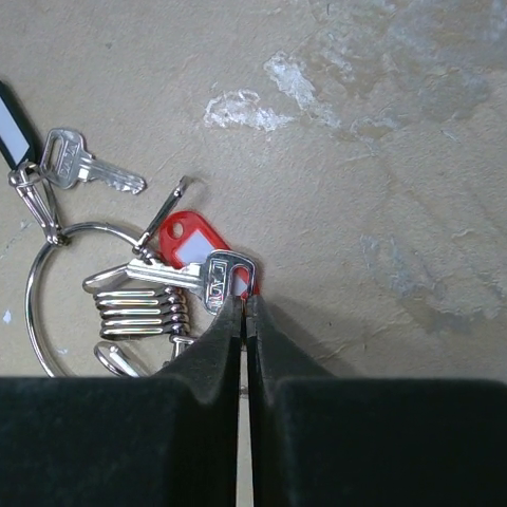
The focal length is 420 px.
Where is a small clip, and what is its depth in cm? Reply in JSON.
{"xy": [25, 176], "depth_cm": 18.8}
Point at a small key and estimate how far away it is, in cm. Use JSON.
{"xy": [73, 166], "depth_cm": 17.9}
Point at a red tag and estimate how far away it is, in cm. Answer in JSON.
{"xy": [188, 238], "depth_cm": 16.1}
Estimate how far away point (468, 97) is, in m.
0.124
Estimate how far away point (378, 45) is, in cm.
13.1
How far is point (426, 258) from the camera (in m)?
0.133
